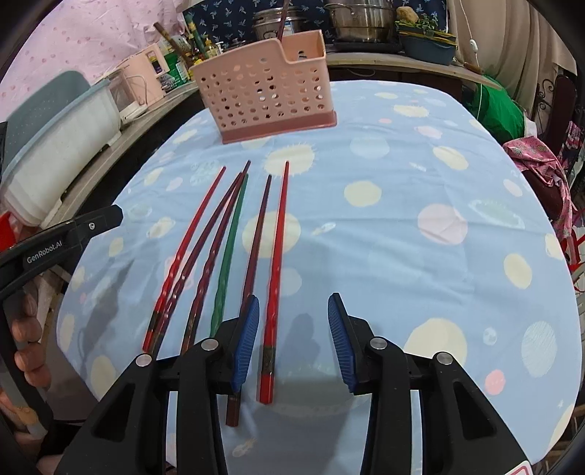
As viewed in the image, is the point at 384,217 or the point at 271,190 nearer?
the point at 384,217

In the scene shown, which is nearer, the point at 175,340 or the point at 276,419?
the point at 276,419

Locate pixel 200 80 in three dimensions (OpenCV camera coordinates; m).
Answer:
(-0.135, -0.237, 0.240)

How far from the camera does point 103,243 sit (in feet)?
0.87

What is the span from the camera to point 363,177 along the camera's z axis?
21.5cm

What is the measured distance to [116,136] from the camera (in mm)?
417

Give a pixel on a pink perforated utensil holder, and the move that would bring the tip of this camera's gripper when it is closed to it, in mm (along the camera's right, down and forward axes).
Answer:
[262, 95], offset (-44, -241, 127)

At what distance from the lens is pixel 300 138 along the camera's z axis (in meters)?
0.28

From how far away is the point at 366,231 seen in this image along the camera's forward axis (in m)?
0.18

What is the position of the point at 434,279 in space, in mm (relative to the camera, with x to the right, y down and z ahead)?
(102, 24, 141)

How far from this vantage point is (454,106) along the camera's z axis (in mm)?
302

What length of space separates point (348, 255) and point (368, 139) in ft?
0.57

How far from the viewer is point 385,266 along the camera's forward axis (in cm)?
15.7

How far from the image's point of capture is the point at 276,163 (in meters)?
0.26

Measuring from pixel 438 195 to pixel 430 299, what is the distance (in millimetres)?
107

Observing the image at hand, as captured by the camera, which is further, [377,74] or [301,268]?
[377,74]

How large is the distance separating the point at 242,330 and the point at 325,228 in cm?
12.1

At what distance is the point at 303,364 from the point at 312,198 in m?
0.15
